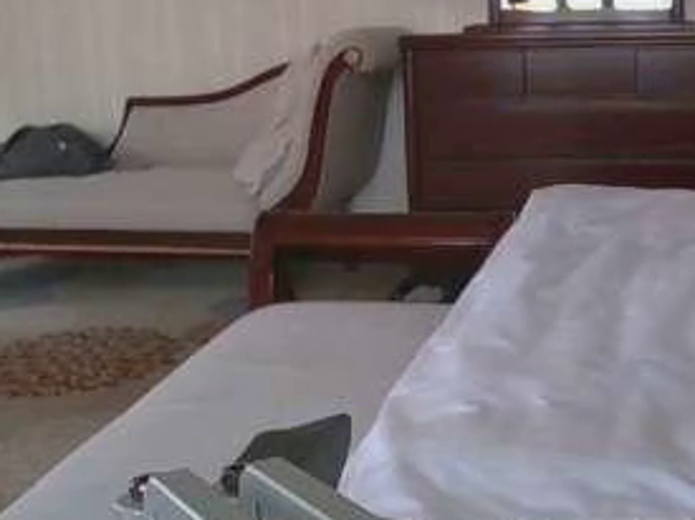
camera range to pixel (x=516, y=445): 0.74 m
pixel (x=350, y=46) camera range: 2.98 m
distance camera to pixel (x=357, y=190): 3.52 m
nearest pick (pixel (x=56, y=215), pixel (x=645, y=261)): pixel (x=645, y=261)
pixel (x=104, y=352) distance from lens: 2.98 m
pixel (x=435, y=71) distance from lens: 3.17 m
